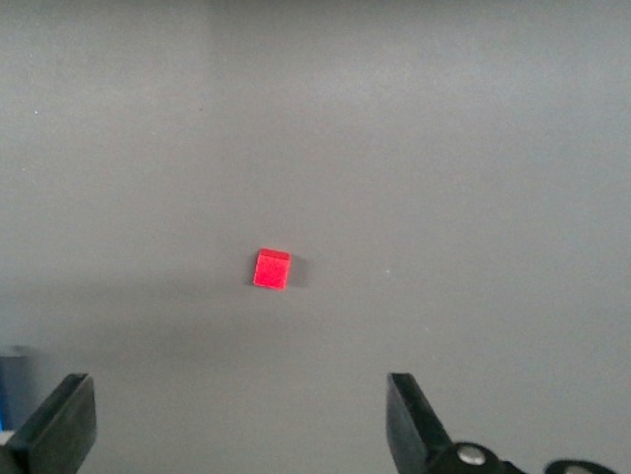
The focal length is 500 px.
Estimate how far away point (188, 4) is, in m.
0.557
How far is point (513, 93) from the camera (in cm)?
55.2
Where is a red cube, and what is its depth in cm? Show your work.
Location: (273, 262)
Opposite edges: (268, 288), (276, 250)
Size in the image = √((276 - 268)² + (288 - 250)²) = 39 px
Actual size ≈ 4.5 cm
Distance = focal length · actual size / size in the image = 500 · 4.5 / 39 = 57.7 cm
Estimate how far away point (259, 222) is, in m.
0.592
